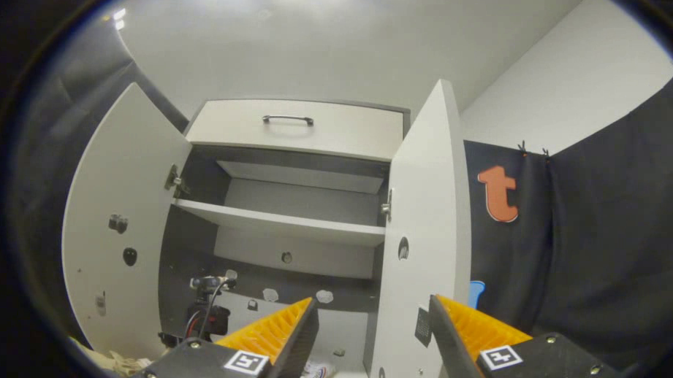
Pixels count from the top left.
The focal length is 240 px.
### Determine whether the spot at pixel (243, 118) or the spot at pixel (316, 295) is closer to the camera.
The spot at pixel (243, 118).

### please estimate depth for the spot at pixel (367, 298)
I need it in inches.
About 23.3in.

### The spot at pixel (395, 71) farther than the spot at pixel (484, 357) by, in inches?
About 60.9in.

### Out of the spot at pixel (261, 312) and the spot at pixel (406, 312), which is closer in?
The spot at pixel (406, 312).

